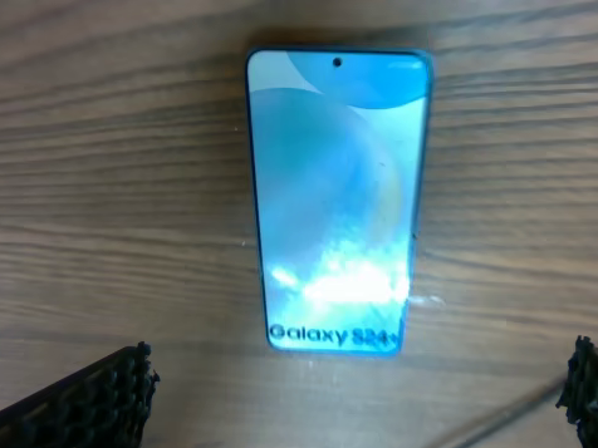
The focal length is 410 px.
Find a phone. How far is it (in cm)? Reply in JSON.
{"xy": [338, 99], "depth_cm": 16.5}
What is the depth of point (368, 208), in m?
0.187
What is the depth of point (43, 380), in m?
0.262
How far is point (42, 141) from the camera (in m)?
0.187
